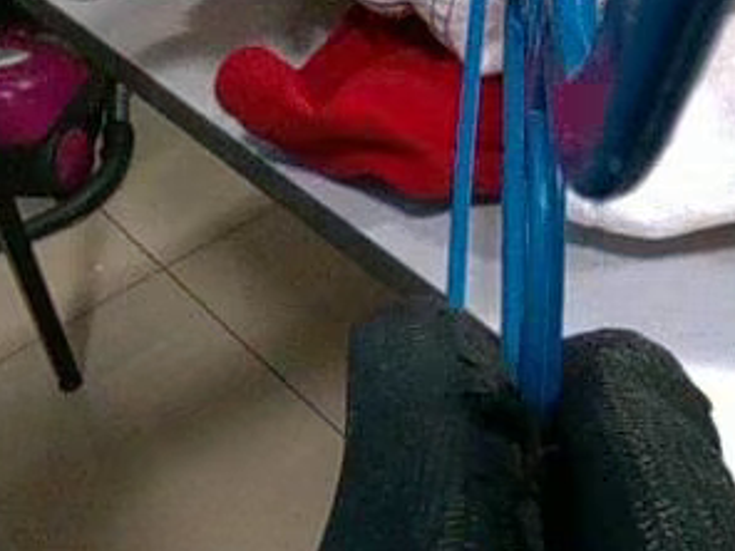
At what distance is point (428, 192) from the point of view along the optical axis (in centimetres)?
31.3

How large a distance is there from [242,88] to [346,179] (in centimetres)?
4.7

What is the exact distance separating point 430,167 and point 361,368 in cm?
23.4

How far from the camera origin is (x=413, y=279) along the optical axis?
12.44 inches

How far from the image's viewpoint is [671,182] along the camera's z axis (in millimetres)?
283

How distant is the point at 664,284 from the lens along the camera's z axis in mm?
297

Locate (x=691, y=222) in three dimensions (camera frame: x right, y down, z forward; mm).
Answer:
(95, -15, 283)

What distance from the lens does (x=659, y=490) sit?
6.5 cm

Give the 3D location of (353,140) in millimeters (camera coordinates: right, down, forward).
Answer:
(-4, -43, 317)

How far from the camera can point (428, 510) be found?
0.063m

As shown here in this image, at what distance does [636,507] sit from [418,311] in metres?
0.027

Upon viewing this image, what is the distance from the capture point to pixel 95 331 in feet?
4.302

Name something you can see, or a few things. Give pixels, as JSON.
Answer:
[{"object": "hanger", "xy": [512, 60]}]

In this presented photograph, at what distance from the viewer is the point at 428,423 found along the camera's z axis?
2.77 inches
